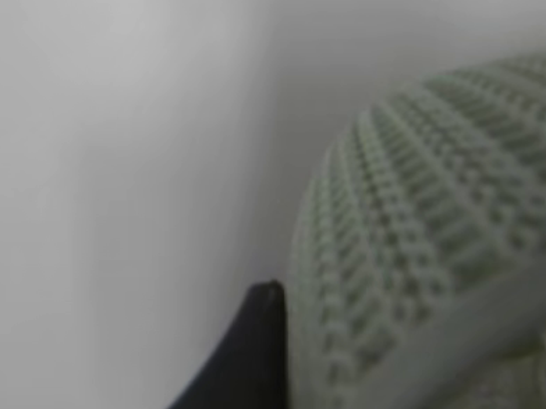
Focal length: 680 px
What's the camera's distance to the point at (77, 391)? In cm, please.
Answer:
23.5
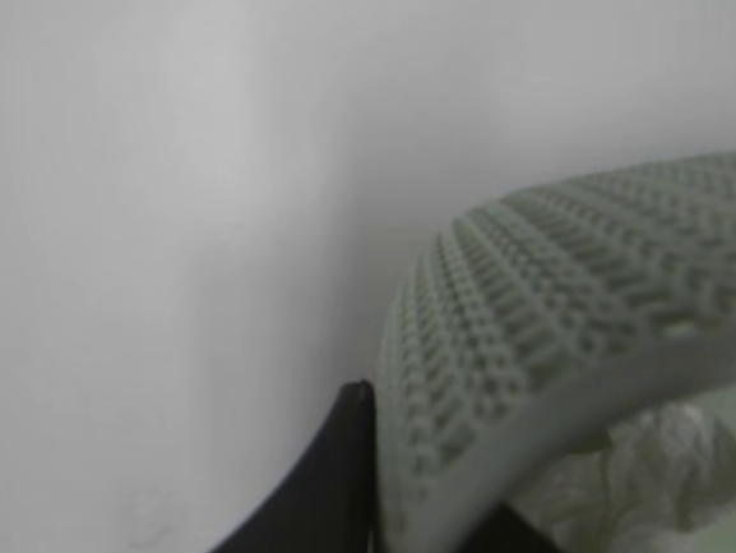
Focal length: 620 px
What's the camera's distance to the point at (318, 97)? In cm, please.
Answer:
21.4
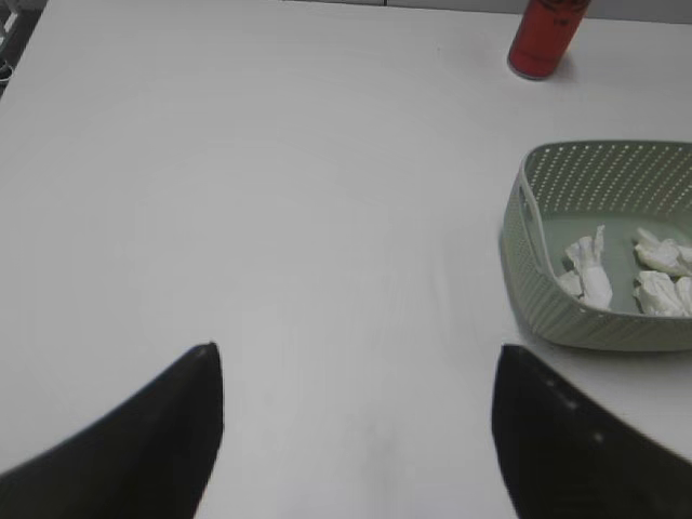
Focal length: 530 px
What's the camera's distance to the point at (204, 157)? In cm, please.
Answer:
49.7
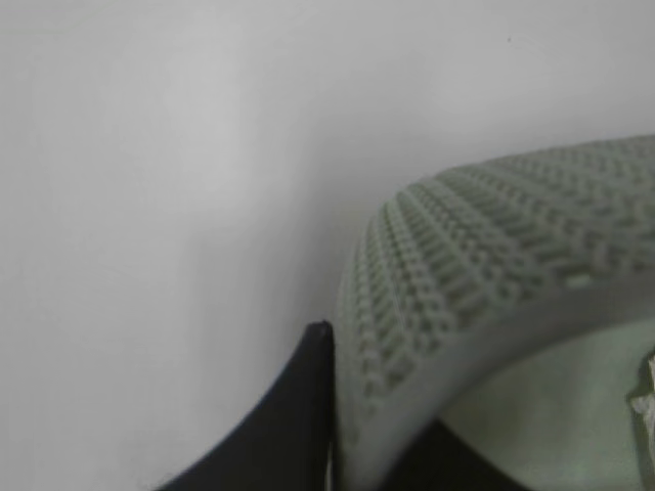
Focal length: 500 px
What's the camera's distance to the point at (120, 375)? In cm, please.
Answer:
24.4
